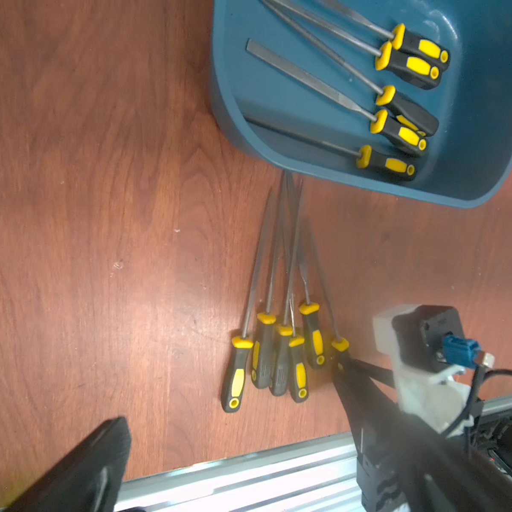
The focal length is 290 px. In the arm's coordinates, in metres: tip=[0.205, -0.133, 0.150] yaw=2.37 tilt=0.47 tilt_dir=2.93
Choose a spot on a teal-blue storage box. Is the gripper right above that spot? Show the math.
Teal-blue storage box: at (503, 110)
Spot straight below the gripper: (192, 290)
Offset right in the picture ≈ 0.249 m
Offset up in the picture ≈ 0.130 m
Picture right, in the arm's axes = (cos(yaw), sin(yaw)) = (cos(2.37), sin(2.37)) = (-0.717, 0.697)
Picture up, in the arm's axes = (-sin(yaw), cos(yaw)) = (-0.697, -0.717)
Move = offset right × picture right + offset up × picture up = 0.249 × (-0.717, 0.697) + 0.130 × (-0.697, -0.717) = (-0.269, 0.080) m
New position = tip + move = (0.205, -0.133) + (-0.269, 0.080) = (-0.064, -0.053) m
Distance to move = √((-0.269)² + 0.080²) = 0.281 m
Lined up (within 0.02 m)? 0.281 ≥ 0.02, so no
